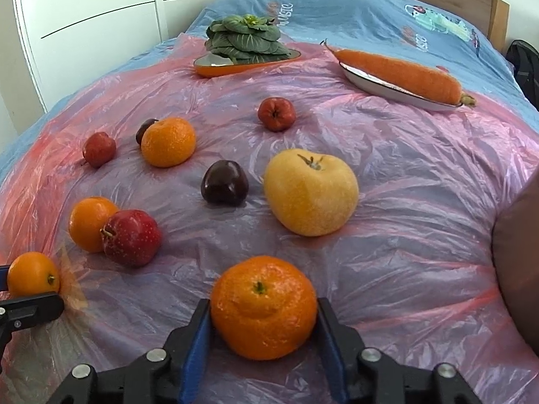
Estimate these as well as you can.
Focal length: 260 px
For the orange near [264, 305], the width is 0.042 meters.
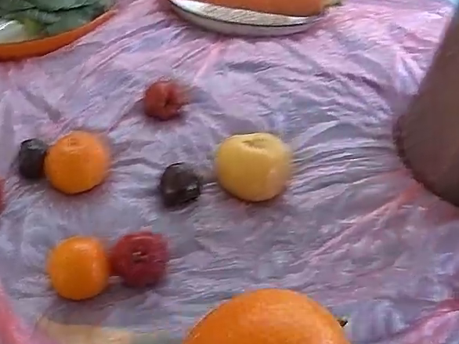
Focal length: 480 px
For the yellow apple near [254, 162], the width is 0.051 meters.
